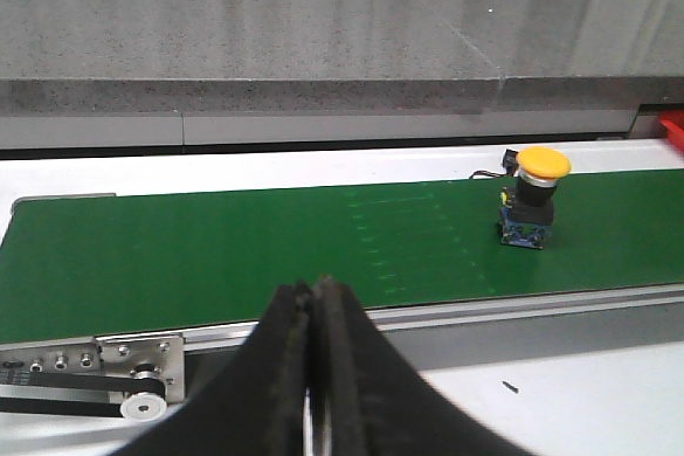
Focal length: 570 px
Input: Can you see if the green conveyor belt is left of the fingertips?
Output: yes
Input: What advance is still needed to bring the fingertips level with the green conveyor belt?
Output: About 27.1 centimeters along the axis.
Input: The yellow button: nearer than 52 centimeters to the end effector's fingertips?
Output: yes
